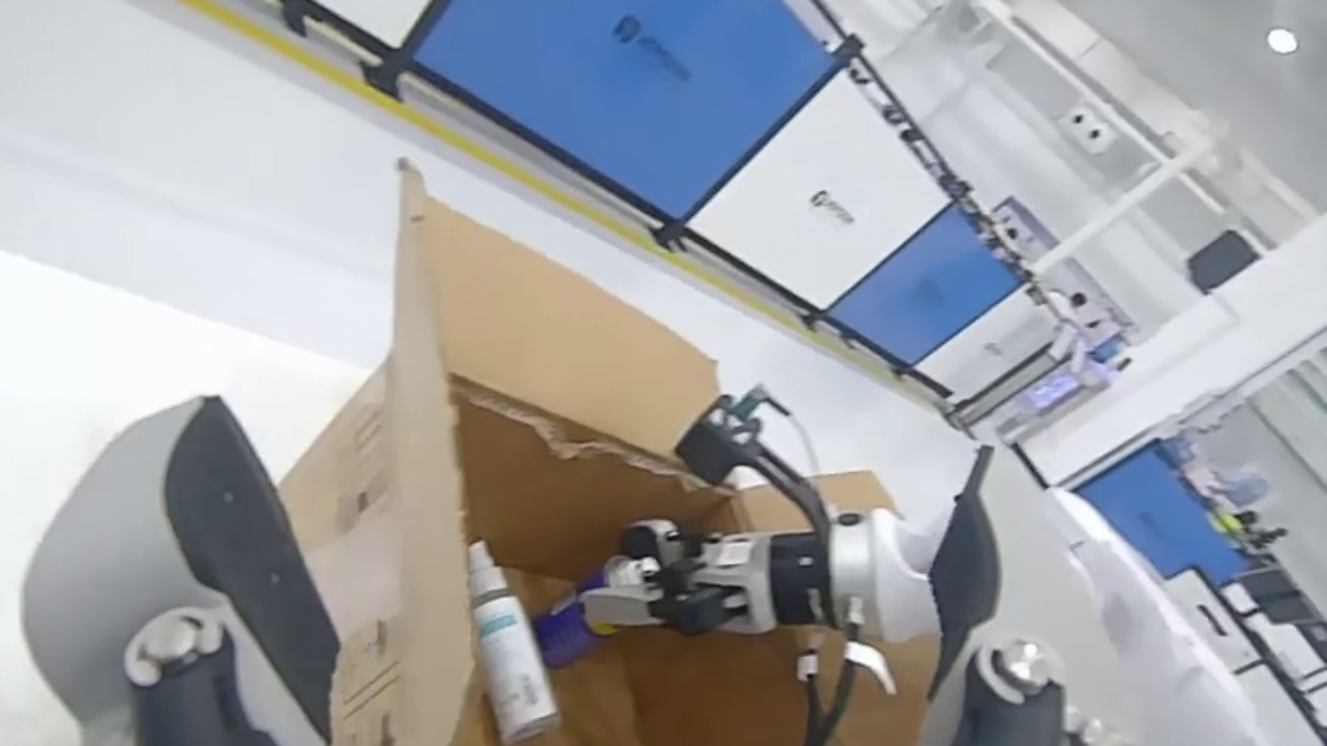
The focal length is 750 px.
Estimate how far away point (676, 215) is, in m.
3.490
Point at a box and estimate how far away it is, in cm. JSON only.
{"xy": [527, 408], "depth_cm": 45.2}
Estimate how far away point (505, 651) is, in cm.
48.7
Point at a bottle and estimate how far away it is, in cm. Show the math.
Position in the image: (520, 690)
Edge pixels: (476, 541), (532, 735)
Apparent span = √((532 - 476)² + (735 - 541)²) = 202 px
True span ≈ 14.0 cm
Distance = focal length · true span / apparent span = 750 · 14.0 / 202 = 52.0 cm
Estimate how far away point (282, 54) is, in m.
2.116
